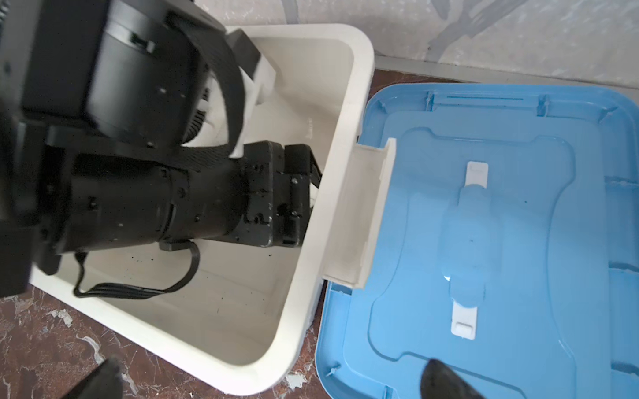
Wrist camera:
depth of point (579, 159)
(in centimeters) Looks like 33.6 centimetres.
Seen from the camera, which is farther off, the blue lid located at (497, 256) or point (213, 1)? Point (213, 1) is farther.
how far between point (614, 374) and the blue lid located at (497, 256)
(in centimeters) approx 10.6 centimetres
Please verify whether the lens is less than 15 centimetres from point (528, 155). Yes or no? no
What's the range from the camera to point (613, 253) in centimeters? About 30.4 centimetres from the camera.
